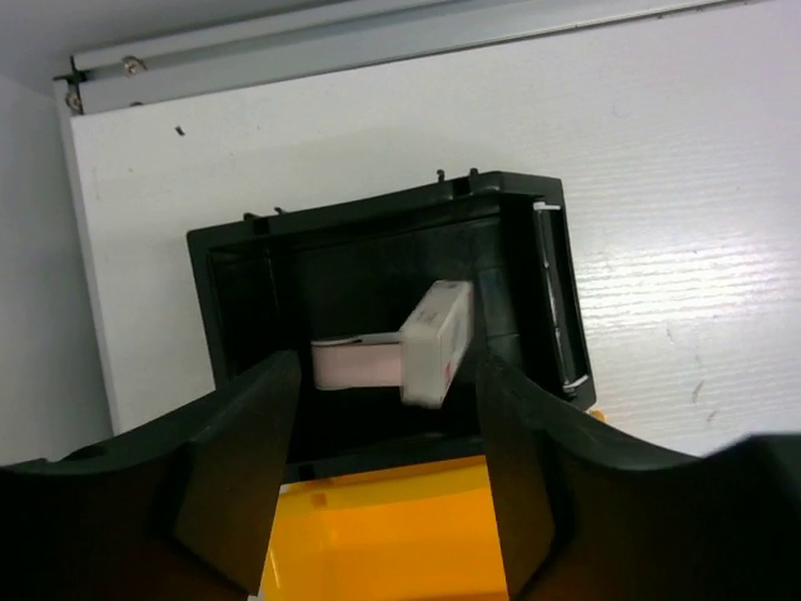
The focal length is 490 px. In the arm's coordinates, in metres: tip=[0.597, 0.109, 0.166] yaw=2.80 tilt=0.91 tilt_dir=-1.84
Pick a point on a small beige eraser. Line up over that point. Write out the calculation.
Small beige eraser: pixel (438, 341)
Going straight down, the gripper lands at: (402, 349)
Offset right in the picture ~ 0.016 m
Offset up in the picture ~ 0.003 m
Picture right, in the arm's axes = (cos(yaw), sin(yaw)) = (cos(2.80), sin(2.80)) = (-0.942, 0.335)
Picture up, in the arm's axes = (-sin(yaw), cos(yaw)) = (-0.335, -0.942)
Move = offset right * picture right + offset up * picture up = 0.016 * (-0.942, 0.335) + 0.003 * (-0.335, -0.942) = (-0.016, 0.003) m
Goal = tip + move = (0.597, 0.109) + (-0.016, 0.003) = (0.581, 0.112) m
Distance to move = sqrt((-0.016)**2 + 0.003**2) = 0.016 m
Lined up before moving (within 0.02 m)? 0.016 < 0.02, so yes
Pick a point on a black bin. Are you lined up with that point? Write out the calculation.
Black bin: pixel (237, 294)
Going straight down, the gripper lands at: (402, 349)
Offset right in the picture ~ -0.080 m
Offset up in the picture ~ 0.026 m
Picture right, in the arm's axes = (cos(yaw), sin(yaw)) = (cos(2.80), sin(2.80)) = (-0.942, 0.335)
Picture up, in the arm's axes = (-sin(yaw), cos(yaw)) = (-0.335, -0.942)
Move = offset right * picture right + offset up * picture up = -0.080 * (-0.942, 0.335) + 0.026 * (-0.335, -0.942) = (0.067, -0.051) m
Goal = tip + move = (0.597, 0.109) + (0.067, -0.051) = (0.664, 0.058) m
Distance to move = sqrt(0.067**2 + (-0.051)**2) = 0.084 m
Lined up (within 0.02 m)? 0.084 >= 0.02, so no
